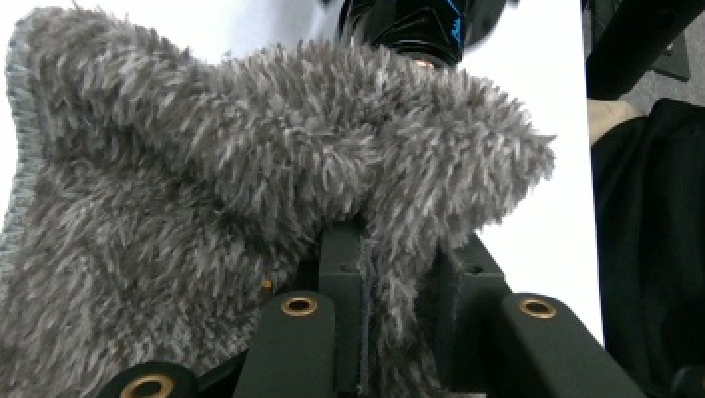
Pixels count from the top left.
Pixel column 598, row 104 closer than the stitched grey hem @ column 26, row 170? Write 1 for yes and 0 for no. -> 0
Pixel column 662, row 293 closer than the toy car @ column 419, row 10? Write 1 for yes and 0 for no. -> 0
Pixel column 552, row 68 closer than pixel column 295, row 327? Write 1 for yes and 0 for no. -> 0
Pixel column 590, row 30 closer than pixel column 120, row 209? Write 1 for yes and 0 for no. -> 0
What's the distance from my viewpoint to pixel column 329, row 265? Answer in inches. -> 3.0
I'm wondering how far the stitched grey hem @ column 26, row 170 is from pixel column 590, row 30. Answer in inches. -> 56.7
